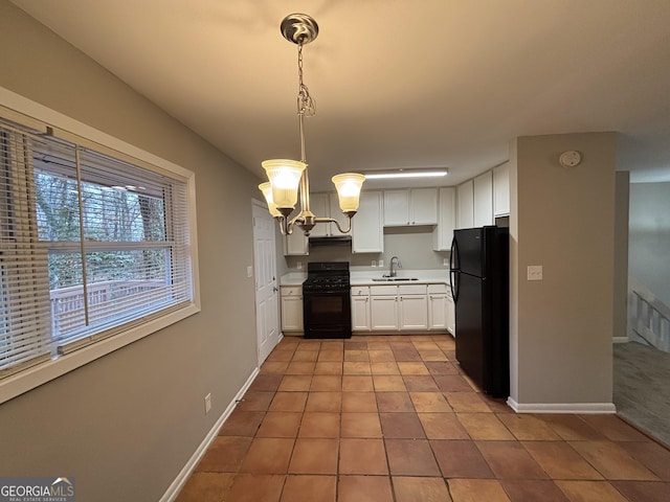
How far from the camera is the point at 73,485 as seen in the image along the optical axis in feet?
3.56

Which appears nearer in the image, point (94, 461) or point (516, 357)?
point (94, 461)

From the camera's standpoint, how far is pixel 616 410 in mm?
2344

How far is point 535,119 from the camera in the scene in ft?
6.43

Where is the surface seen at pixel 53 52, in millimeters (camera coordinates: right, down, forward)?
(-1090, -769, 1056)

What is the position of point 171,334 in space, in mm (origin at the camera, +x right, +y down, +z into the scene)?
(-1017, 517, 1690)

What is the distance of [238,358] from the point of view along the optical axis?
8.79 ft

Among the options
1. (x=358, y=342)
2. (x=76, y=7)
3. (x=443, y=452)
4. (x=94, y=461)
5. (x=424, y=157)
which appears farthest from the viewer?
(x=358, y=342)

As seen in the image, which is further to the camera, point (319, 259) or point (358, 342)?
point (319, 259)

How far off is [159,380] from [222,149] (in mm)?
1838

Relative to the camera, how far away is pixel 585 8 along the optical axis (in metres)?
1.00

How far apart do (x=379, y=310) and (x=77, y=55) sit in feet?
13.1

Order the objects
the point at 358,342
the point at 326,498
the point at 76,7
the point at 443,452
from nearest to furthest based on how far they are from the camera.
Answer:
the point at 76,7 → the point at 326,498 → the point at 443,452 → the point at 358,342

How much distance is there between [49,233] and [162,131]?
36.3 inches

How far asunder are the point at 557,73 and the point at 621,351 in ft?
13.1

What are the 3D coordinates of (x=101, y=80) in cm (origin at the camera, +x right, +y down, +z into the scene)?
(-108, -79, 126)

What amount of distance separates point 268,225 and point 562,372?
360cm

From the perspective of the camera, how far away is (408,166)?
10.5ft

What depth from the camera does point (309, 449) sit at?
201 cm

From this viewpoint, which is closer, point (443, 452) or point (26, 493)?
point (26, 493)

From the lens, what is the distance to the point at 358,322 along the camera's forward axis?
14.1 feet

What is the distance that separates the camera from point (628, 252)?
4.00 metres

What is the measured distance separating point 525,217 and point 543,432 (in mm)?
1723
